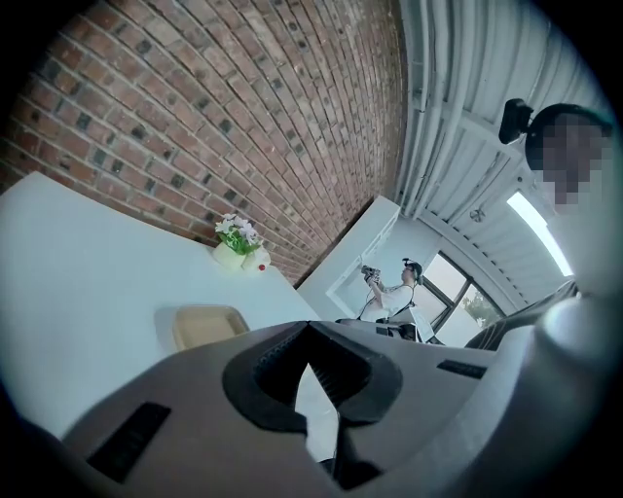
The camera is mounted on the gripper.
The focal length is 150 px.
<question>Is the container at pixel (x=205, y=325) further back in the scene than the spot at pixel (x=321, y=175)?</question>
<answer>No.</answer>
<question>How far does the camera sit from the spot at pixel (x=227, y=309) in cm? Round it.</question>
<answer>Approx. 31 centimeters.</answer>
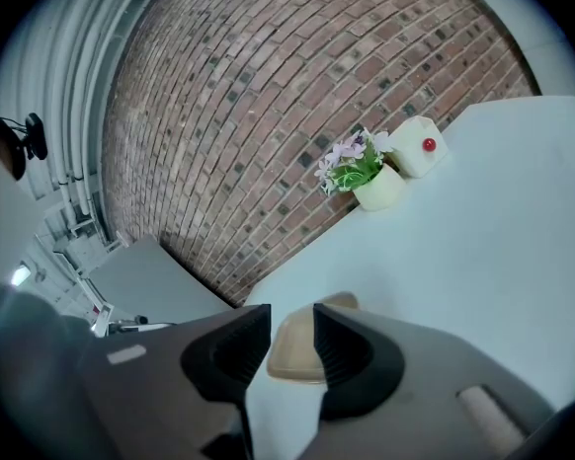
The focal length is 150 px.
<question>Is the spot at pixel (x=241, y=268) further back in the scene than the spot at pixel (x=410, y=164)?</question>
<answer>Yes.</answer>
<question>How far does the camera sit from the spot at pixel (x=183, y=234) in cm? Round it.</question>
<answer>Approx. 77 centimeters.</answer>
